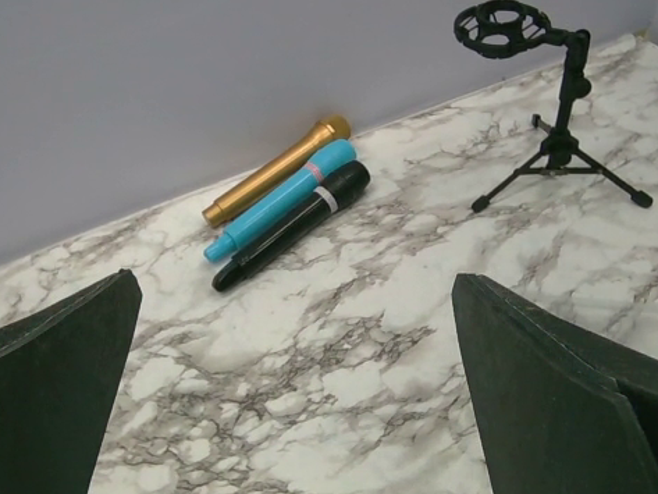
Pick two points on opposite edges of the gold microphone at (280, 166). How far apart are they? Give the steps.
Actual span ~ 23.1 cm
Opposite edges: (205, 219), (345, 121)
Span in the image = sqrt((345 - 205)**2 + (219 - 121)**2) = 171 px
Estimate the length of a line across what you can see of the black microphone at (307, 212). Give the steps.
Actual span ~ 23.3 cm
Opposite edges: (213, 284), (366, 169)
Span in the image = sqrt((366 - 213)**2 + (284 - 169)**2) = 191 px
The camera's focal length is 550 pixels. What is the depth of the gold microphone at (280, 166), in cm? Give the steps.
Depth = focal length * actual span / span in the image = 550 * 23.1 / 171 = 74.3 cm
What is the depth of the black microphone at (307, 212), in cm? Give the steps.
Depth = focal length * actual span / span in the image = 550 * 23.3 / 191 = 67.1 cm
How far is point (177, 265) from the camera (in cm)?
66.4
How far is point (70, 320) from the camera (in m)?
0.110
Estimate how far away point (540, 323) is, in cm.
10.5
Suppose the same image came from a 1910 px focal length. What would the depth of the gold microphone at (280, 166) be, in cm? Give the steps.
Depth = focal length * actual span / span in the image = 1910 * 23.1 / 171 = 258.0 cm
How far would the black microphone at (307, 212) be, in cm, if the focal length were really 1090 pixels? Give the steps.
Depth = focal length * actual span / span in the image = 1090 * 23.3 / 191 = 133.0 cm
